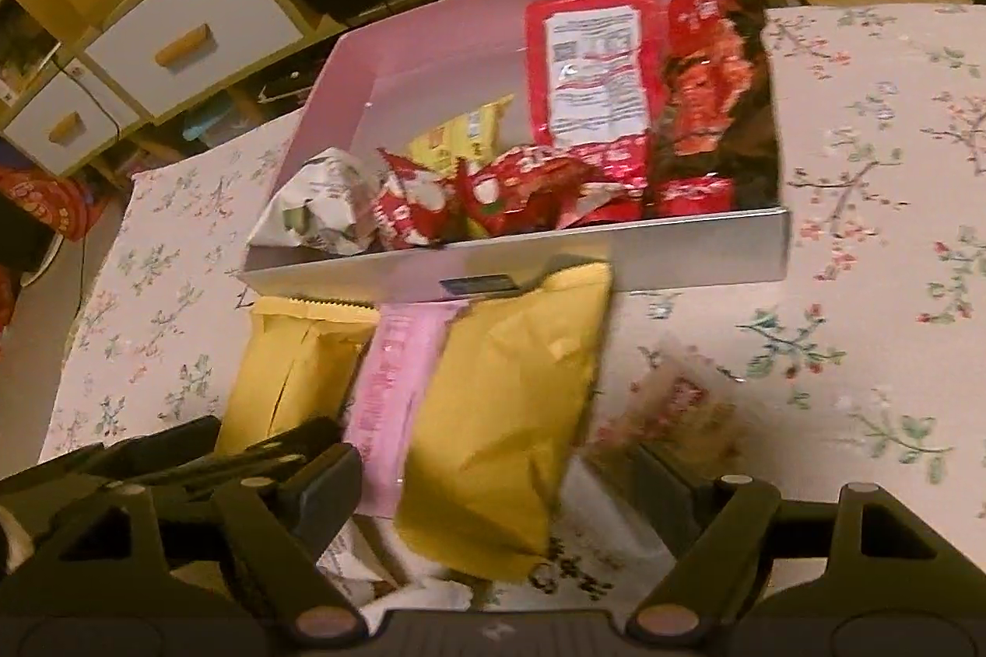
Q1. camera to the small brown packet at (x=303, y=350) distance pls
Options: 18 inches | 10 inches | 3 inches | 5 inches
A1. 10 inches

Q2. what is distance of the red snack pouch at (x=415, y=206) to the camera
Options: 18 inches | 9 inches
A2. 9 inches

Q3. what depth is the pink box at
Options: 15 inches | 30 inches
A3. 15 inches

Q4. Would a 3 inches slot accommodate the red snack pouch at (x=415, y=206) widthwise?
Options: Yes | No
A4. Yes

